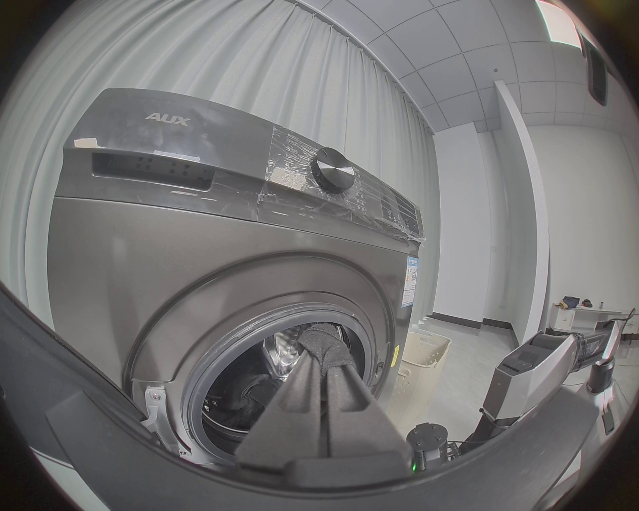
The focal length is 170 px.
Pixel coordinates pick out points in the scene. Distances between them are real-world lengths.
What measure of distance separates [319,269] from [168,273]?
16.6cm

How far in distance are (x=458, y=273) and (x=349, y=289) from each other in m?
2.555

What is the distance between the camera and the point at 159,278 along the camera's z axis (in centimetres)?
11.7

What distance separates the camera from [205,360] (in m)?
0.142

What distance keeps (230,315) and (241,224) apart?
0.094 m

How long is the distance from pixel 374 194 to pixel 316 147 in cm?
12.2

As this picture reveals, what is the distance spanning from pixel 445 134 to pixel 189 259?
3640 mm

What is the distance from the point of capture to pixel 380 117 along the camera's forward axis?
126.4cm

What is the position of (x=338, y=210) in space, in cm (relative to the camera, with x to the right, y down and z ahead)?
(2.4, -5.7, 21.8)

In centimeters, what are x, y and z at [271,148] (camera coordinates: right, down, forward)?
(-5.2, -11.5, 16.6)

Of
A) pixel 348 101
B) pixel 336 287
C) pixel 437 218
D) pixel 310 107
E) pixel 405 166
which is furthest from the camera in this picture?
pixel 437 218

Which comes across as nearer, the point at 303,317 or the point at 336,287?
the point at 303,317

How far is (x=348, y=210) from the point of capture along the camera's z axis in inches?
8.91

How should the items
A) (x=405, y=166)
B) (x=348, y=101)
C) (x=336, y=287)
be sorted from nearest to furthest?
(x=336, y=287)
(x=348, y=101)
(x=405, y=166)

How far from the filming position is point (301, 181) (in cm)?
18.4

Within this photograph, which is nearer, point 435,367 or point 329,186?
point 329,186

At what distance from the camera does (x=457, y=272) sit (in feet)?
6.533

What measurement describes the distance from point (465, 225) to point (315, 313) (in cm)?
271.5

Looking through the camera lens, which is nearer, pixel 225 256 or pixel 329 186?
pixel 225 256

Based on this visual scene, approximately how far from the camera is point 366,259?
265 millimetres

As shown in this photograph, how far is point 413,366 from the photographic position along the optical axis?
1.692ft

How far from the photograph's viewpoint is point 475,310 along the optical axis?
1.747 metres

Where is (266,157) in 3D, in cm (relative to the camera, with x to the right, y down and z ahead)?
(-5.5, -10.0, 16.1)
